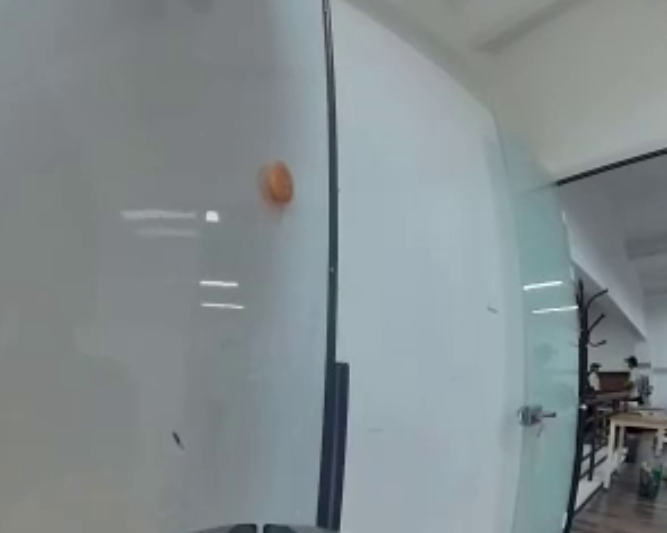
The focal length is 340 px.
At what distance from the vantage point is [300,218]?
0.997ft

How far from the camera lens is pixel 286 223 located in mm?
281

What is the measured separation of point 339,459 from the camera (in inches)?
12.74

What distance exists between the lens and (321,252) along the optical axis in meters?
0.332
